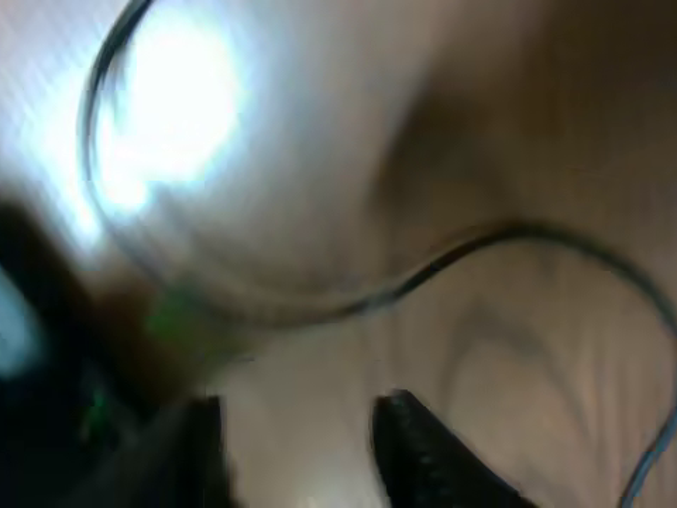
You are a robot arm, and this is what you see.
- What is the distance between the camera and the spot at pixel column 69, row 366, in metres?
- 0.203 metres
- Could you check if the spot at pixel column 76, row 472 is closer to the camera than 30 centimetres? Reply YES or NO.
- YES
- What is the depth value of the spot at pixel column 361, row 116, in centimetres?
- 17.0 centimetres
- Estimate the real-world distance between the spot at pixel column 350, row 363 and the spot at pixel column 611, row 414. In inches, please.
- 5.2 inches
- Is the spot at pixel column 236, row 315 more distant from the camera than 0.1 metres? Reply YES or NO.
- YES
